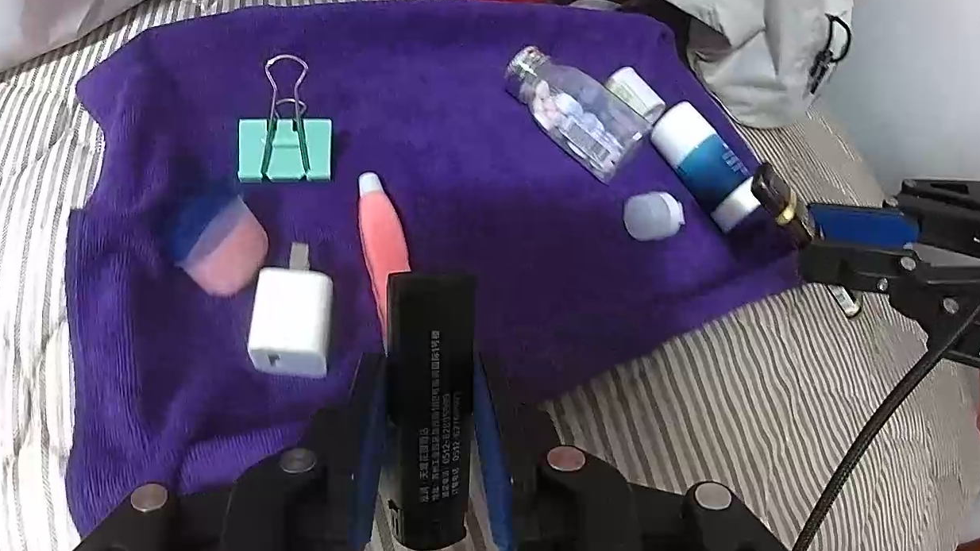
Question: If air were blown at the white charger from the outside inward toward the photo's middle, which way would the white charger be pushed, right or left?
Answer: right

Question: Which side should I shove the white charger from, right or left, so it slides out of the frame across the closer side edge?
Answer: right

